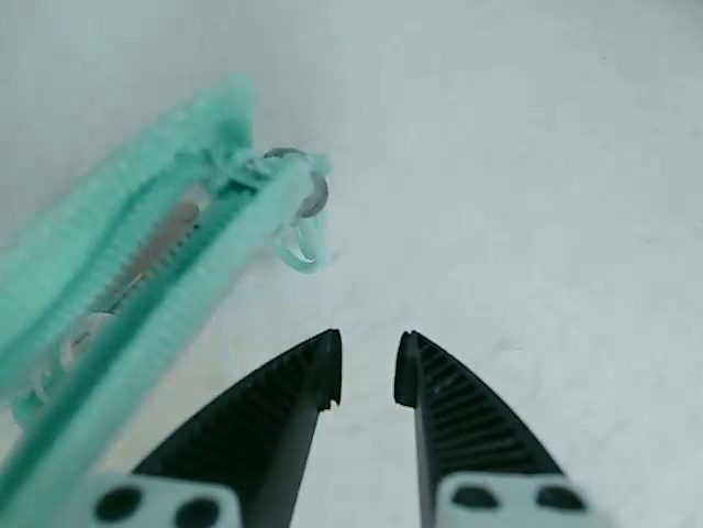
Question: Give me the depth of the point at (x=65, y=99). Answer in m. Number only.
Answer: 0.266

Question: What's the range from the camera to the point at (x=67, y=185), in m? Number only.
Answer: 0.259

Question: Looking at this photo, what's the depth of the point at (x=327, y=211), in m? Number only.
Answer: 0.270

Question: What is the true 3D distance from the point at (x=665, y=212) to the point at (x=327, y=211), in m? Number only.
Answer: 0.187

Question: distance the point at (x=65, y=99) and the point at (x=67, y=185)
Answer in m. Number only.
Answer: 0.047

Question: Depth estimate for the point at (x=665, y=212), please. Answer in m. Number only.
Answer: 0.278

Question: Along the viewing direction, how far away is the point at (x=609, y=373), in m? Number only.
Answer: 0.272

